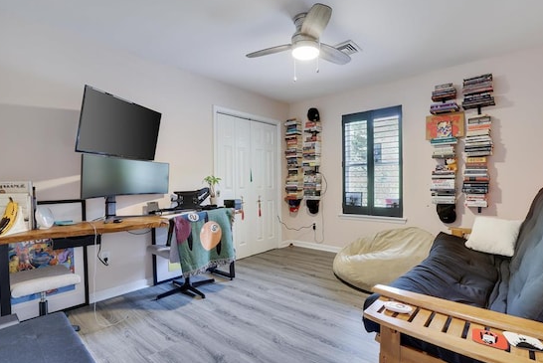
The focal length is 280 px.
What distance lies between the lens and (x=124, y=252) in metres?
2.96

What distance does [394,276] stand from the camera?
2.66 meters

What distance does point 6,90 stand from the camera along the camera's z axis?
232cm

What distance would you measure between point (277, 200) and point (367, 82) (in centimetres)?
228

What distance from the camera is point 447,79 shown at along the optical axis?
3.29m

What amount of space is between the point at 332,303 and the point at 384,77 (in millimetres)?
2856

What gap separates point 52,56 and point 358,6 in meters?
2.59

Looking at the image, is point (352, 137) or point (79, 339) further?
point (352, 137)

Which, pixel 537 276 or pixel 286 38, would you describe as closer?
pixel 537 276

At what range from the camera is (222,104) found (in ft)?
12.6

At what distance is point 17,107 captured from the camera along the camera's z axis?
237cm

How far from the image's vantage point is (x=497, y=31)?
243cm

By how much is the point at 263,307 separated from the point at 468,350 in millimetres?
1893

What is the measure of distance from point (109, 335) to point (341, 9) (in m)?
3.03

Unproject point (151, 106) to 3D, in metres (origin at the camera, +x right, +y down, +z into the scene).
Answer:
(-1.30, -0.82, 3.16)

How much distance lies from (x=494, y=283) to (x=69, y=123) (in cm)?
354

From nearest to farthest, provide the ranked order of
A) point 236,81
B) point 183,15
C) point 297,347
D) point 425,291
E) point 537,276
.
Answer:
point 537,276 < point 425,291 < point 297,347 < point 183,15 < point 236,81

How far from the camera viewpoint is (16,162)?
7.75 ft

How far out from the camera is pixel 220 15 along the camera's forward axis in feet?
7.48

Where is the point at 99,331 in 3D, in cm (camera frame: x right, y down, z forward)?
(-129, 114, 222)

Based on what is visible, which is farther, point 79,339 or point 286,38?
point 286,38

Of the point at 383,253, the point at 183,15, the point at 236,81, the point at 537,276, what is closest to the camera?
the point at 537,276

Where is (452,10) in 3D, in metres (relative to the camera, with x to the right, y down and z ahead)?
(1.43, -1.35, 2.13)
